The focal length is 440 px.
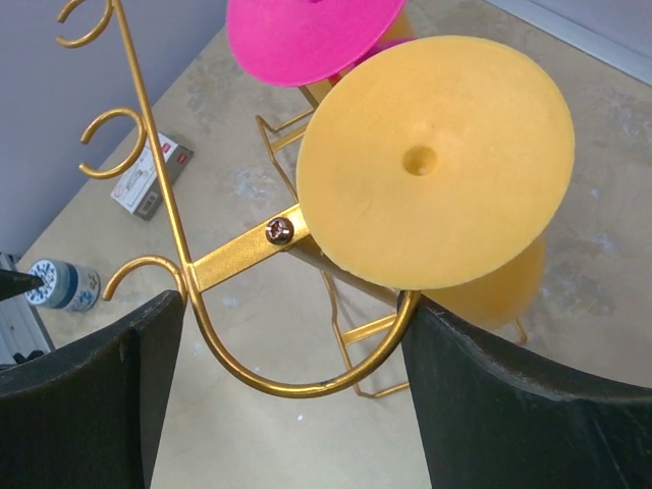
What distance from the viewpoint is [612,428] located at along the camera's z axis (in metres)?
0.053

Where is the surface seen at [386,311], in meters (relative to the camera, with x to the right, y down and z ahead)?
(0.062, 0.069, 0.464)

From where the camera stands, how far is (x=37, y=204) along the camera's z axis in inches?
25.92

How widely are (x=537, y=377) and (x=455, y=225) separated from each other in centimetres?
4.4

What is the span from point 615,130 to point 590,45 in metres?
0.097

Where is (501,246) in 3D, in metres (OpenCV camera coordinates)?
(0.041, 0.000, 0.108)

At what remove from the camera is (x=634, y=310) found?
396 mm

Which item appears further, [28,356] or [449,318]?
[28,356]

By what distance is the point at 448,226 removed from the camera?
0.112 m

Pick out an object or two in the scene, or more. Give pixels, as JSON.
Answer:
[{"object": "yellow wine glass", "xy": [436, 164]}, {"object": "wine glass rack", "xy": [247, 252]}, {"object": "pink glass", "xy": [308, 35]}]

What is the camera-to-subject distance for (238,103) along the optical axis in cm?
59.5

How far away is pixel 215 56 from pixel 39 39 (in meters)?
0.223

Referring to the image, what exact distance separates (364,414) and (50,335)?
463 mm

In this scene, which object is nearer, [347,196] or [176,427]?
[347,196]

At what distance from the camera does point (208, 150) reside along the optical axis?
59.2 cm

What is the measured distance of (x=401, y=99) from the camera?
0.123 m

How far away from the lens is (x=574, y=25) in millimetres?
473

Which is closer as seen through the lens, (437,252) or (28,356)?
(437,252)
